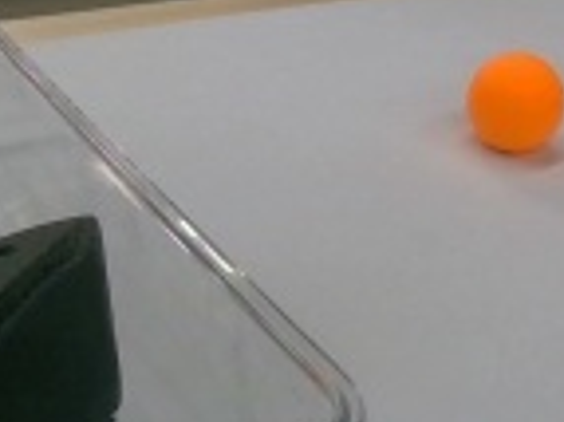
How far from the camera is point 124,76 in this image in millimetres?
398

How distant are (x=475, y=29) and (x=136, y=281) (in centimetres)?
34.7

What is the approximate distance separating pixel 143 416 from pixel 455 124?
0.219 metres

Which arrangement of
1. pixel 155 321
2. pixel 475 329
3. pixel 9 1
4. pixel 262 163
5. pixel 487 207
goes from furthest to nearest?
pixel 9 1 > pixel 262 163 > pixel 487 207 > pixel 475 329 > pixel 155 321

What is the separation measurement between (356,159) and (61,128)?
0.162 m

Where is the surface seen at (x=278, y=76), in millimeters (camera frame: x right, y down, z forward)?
(0, -62, 400)

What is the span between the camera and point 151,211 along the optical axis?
15.2cm

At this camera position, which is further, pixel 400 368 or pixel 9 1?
pixel 9 1

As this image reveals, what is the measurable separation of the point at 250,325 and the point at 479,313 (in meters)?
0.136

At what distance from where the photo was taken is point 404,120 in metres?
0.364

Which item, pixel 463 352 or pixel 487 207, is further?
pixel 487 207

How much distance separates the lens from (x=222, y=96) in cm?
38.1

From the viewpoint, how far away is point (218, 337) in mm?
138

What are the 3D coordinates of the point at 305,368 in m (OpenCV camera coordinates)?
(0.004, 0.021, 0.116)

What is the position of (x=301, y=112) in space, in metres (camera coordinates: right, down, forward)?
(0.010, -0.042, 0.369)

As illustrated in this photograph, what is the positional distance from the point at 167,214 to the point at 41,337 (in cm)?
7.1

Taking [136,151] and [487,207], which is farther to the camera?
[136,151]

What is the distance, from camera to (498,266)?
26.8 centimetres

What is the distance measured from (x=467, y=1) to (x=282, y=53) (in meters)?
0.148

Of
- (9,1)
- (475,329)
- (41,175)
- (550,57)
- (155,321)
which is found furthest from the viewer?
(9,1)

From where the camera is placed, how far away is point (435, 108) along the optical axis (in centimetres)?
37.6

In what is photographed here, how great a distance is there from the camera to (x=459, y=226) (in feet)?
0.953

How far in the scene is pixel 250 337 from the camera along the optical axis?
128 mm
